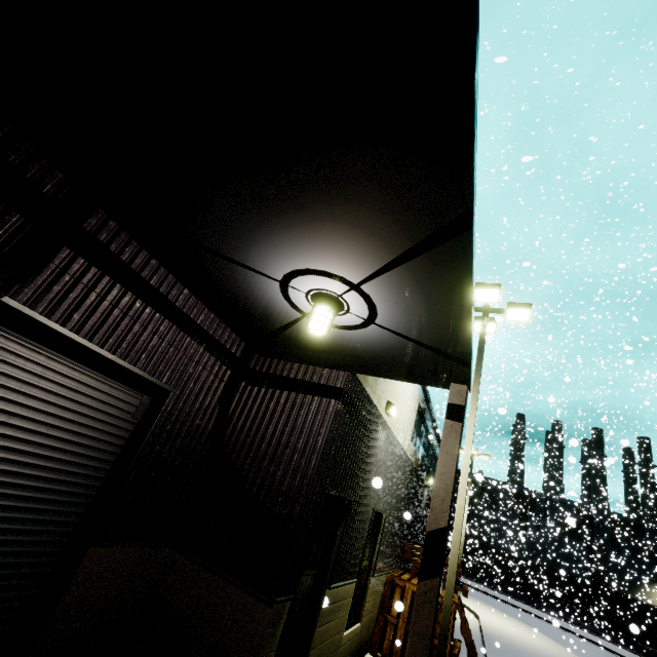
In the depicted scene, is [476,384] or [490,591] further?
[490,591]

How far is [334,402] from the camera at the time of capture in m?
5.61

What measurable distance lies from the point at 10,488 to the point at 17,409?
2.85 feet

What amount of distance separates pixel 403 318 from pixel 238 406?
3912 millimetres

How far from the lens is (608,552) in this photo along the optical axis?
50.1 m

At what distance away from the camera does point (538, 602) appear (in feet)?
155

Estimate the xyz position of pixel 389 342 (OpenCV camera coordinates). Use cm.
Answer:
(81, 18, 436)

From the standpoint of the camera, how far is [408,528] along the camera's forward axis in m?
12.8

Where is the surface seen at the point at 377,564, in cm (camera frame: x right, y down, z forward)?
(134, 649, 905)

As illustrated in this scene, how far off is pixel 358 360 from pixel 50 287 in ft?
13.0

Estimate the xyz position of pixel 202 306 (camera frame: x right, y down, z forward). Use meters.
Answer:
(-2.03, -0.36, 5.30)

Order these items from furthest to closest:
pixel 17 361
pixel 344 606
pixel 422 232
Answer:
pixel 344 606, pixel 17 361, pixel 422 232

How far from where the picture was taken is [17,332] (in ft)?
11.6

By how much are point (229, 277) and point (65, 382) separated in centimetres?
230

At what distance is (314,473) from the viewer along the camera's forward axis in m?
5.08

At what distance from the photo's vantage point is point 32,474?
147 inches

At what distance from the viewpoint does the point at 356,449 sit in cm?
660

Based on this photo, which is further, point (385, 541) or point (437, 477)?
point (385, 541)

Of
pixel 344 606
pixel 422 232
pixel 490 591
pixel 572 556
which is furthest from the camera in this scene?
pixel 572 556

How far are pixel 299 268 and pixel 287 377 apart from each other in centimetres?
312

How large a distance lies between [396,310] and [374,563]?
27.1ft

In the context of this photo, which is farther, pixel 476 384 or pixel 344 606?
pixel 476 384

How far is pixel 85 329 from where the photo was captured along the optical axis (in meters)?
3.81
